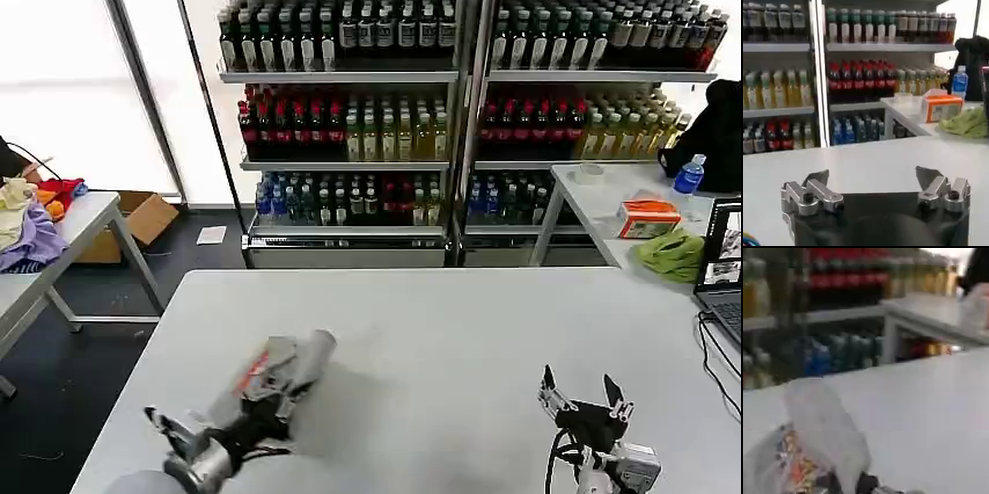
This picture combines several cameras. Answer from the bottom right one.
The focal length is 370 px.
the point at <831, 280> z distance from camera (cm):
149
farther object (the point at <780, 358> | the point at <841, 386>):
point at <780, 358>
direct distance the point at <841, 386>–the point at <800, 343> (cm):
74
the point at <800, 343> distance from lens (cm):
136
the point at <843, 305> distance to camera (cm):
156
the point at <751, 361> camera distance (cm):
137
